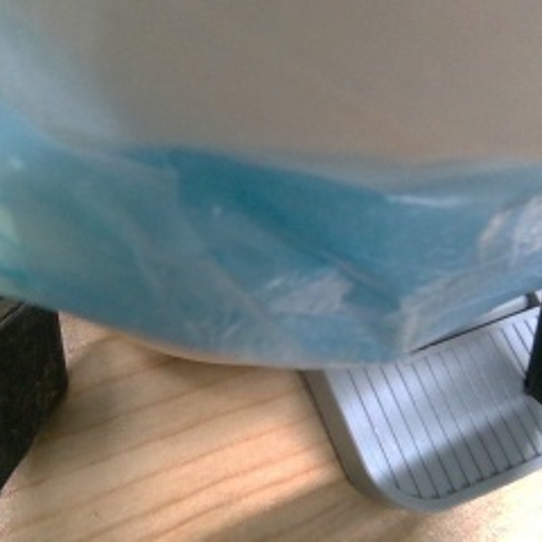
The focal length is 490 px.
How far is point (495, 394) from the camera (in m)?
0.088
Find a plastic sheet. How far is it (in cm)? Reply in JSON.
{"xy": [105, 222], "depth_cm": 8.3}
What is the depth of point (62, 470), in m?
0.090
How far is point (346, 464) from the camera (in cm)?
9.8
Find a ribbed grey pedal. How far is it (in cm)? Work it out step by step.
Position in the image: (441, 434)
Opposite edges: (338, 452), (526, 395)
Span in the image = √((526 − 338)² + (452 − 395)²) = 196 px
Physical span ≈ 3.6 cm
Depth = focal length × physical span / span in the image = 490 × 3.6 / 196 = 9.0 cm
